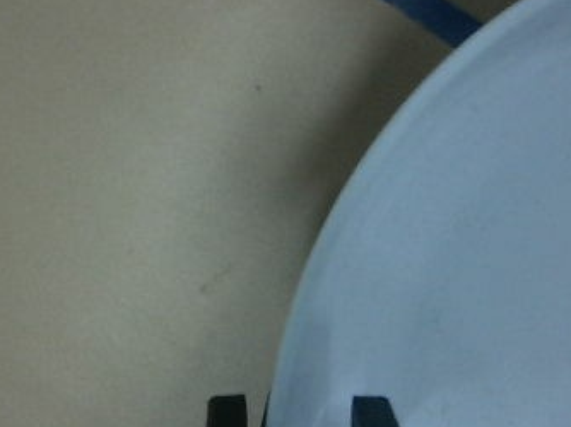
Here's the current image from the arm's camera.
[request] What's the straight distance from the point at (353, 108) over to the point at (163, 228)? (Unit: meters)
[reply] Around 0.070 meters.
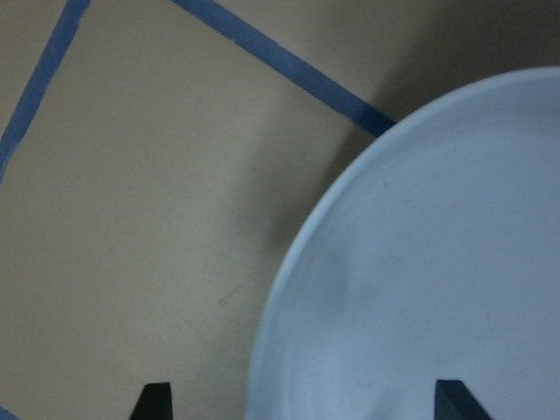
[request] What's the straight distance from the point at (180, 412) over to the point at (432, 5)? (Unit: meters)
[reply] Around 0.222 meters.
